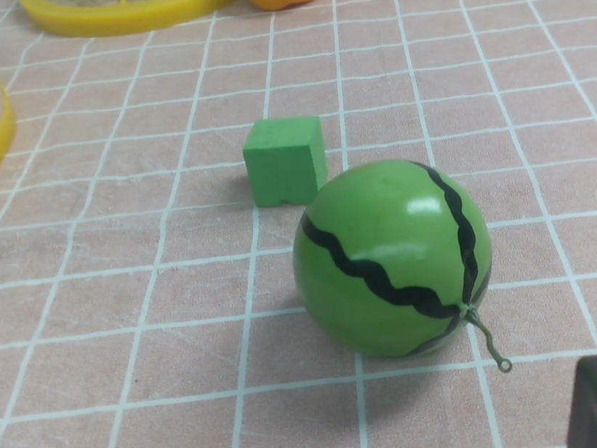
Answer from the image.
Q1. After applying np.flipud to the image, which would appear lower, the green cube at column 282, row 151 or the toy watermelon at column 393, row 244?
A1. The green cube.

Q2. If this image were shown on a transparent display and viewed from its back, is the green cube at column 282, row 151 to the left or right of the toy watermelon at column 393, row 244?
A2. Right.

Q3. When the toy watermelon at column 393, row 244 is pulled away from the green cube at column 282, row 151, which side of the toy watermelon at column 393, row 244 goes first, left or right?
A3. Right.

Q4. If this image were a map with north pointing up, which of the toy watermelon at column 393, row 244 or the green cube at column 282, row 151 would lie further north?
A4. The green cube.

